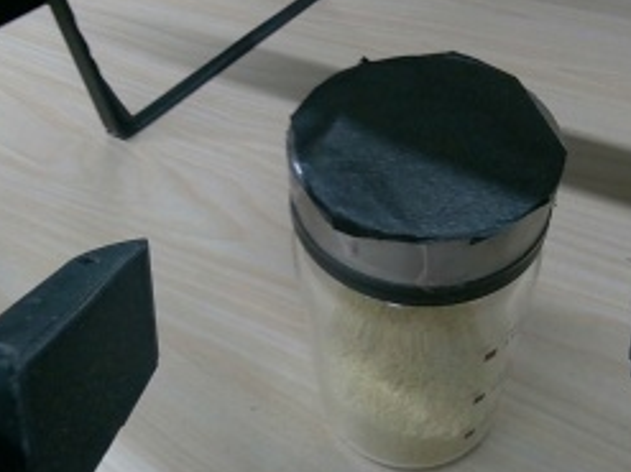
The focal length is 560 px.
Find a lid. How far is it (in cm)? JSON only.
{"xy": [427, 151], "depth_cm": 10.4}
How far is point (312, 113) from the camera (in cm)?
11.3
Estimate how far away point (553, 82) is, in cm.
30.8
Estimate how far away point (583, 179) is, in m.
0.253
